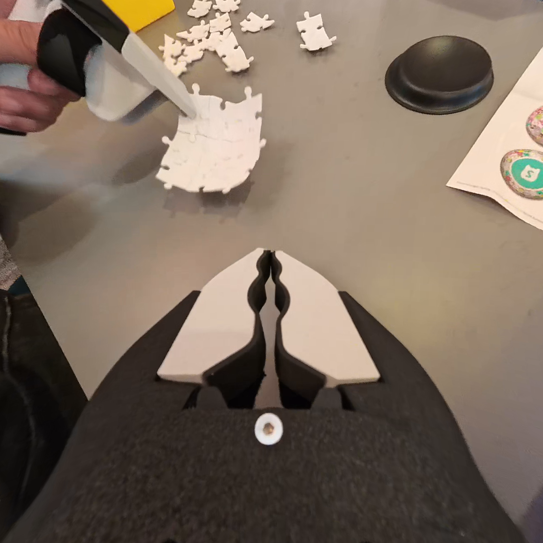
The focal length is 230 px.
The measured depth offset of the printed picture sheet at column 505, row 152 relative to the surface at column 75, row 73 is 4.0 centimeters.
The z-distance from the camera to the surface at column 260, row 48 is 26.5 centimeters.
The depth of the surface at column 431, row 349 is 15.1 centimeters.
